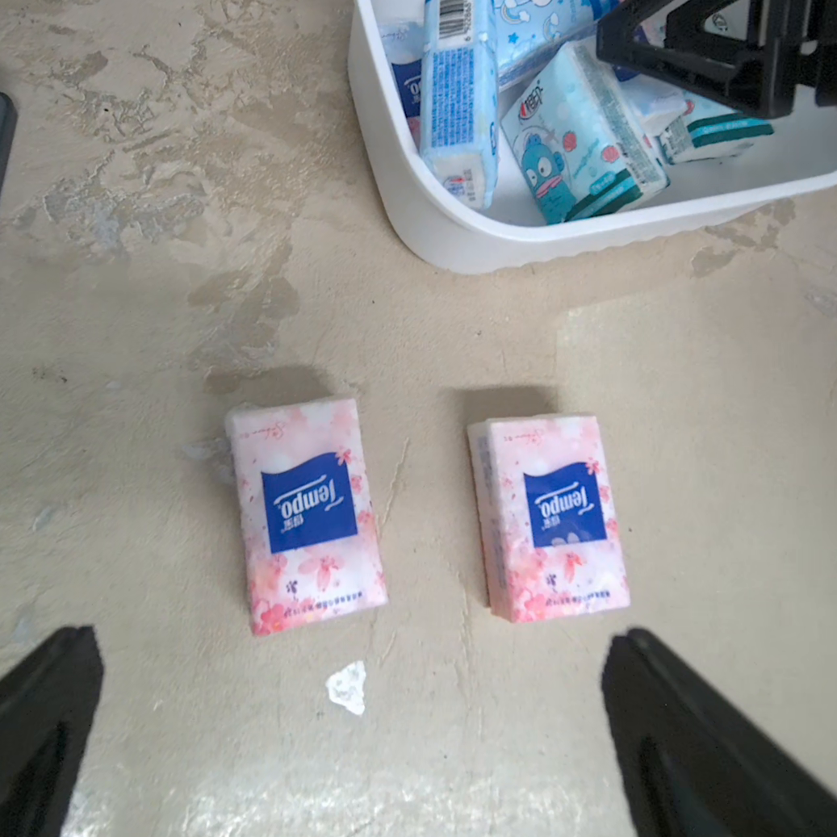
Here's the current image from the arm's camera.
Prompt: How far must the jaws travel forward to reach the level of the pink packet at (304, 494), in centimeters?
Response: about 9.0 centimeters

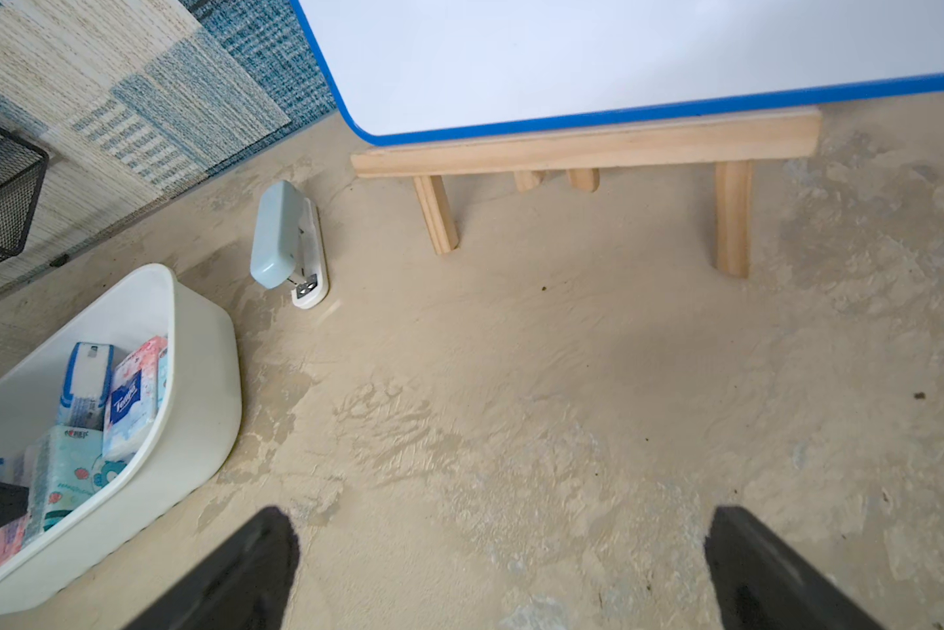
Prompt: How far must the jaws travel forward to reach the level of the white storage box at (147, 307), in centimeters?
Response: about 24.7 centimeters

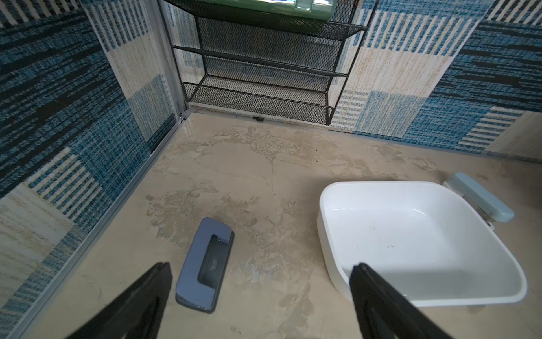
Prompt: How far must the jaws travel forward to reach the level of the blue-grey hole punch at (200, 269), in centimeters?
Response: about 9.9 centimeters

